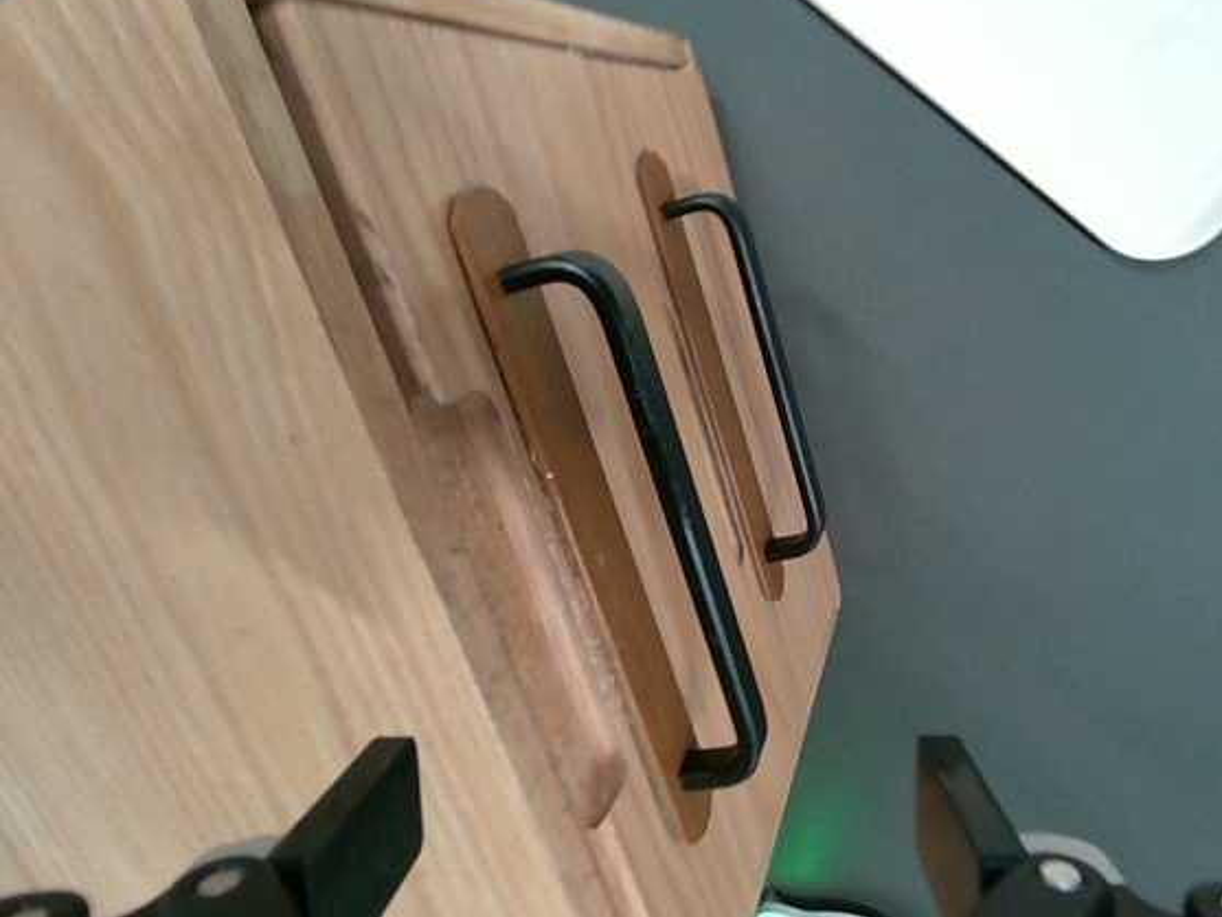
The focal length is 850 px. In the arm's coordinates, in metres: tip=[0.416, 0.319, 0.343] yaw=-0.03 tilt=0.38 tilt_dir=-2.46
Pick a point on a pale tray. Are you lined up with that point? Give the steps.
Pale tray: at (1095, 44)
Spot straight below the gripper: (882, 326)
Offset right in the picture: about 0.094 m
Offset up in the picture: about 0.140 m
Picture right, in the arm's axes = (cos(yaw), sin(yaw)) = (cos(-0.03), sin(-0.03)) = (1.000, -0.030)
Picture up, in the arm's axes = (-sin(yaw), cos(yaw)) = (0.030, 1.000)
Move = offset right * picture right + offset up * picture up = 0.094 * (1.000, -0.030) + 0.140 * (0.030, 1.000) = (0.098, 0.137) m
New position = tip + move = (0.416, 0.319) + (0.098, 0.137) = (0.514, 0.456) m
Length of the move = sqrt(0.098^2 + 0.137^2) = 0.168 m
Lined up (within 0.02 m)? 0.168 >= 0.02, so no
